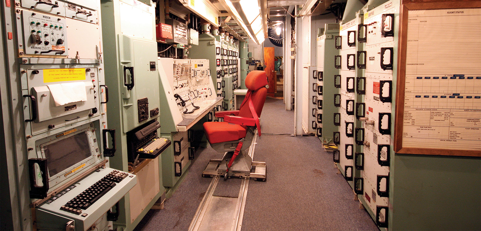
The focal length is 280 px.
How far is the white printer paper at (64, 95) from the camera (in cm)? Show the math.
Opposite edges: (52, 95), (86, 91)
Actual size ≈ 18.4 cm
Apparent size = √((86 - 52)² + (95 - 91)²) = 34 px
Depth = focal length · actual size / apparent size = 280 · 18.4 / 34 = 151.5 cm
